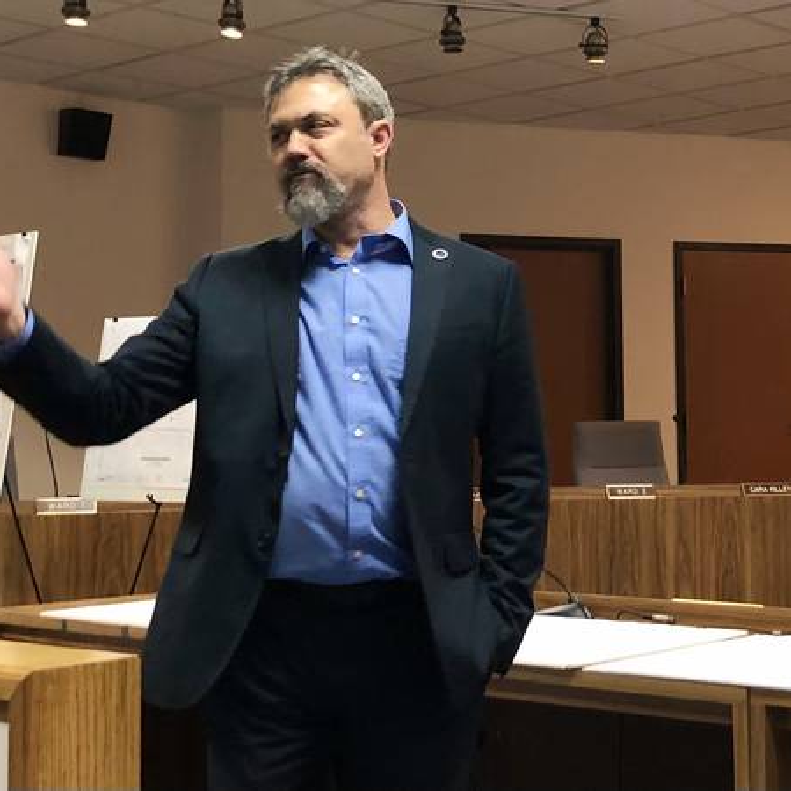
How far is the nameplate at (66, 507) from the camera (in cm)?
371.3
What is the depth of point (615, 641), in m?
2.396
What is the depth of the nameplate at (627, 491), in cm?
505.5
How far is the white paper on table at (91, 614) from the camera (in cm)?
266.2
